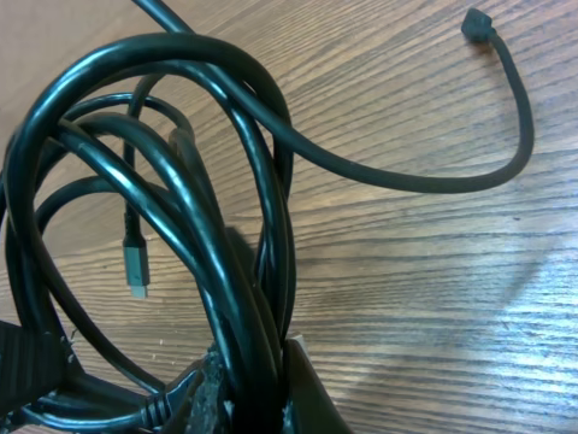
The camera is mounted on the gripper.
Operator: Of the two, the spot at 524,377 and the spot at 251,228, which one is farther back? Reply in plain English.
Robot: The spot at 251,228 is the farther one.
Operator: Depth estimate for the spot at 517,379, please. (Unit: cm) Reply in plain English.
Robot: That's 15.1 centimetres.
Operator: What depth would a depth sensor at the camera report for the spot at 494,157, in cm? Reply in plain English.
Robot: 18.5 centimetres.
Operator: What's the range from the camera to the spot at 494,233, in cm? Reply in plain English.
Robot: I'd say 17.4 centimetres.
Operator: Determine whether the spot at 34,50 is located at a distance greater than 33 centimetres from the camera.
Robot: yes
